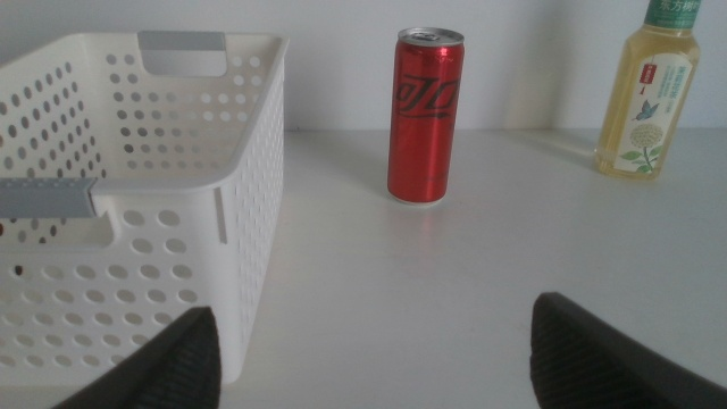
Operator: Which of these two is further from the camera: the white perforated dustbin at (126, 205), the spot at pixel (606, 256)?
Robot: the spot at pixel (606, 256)
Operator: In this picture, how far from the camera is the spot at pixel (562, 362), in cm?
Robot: 10 cm
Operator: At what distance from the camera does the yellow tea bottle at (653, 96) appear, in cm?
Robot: 48 cm
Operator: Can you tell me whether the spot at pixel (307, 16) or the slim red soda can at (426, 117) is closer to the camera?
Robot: the slim red soda can at (426, 117)
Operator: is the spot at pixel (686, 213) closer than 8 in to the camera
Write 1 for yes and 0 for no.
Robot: 0
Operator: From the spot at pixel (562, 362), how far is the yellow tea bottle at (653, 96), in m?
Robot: 0.46 m
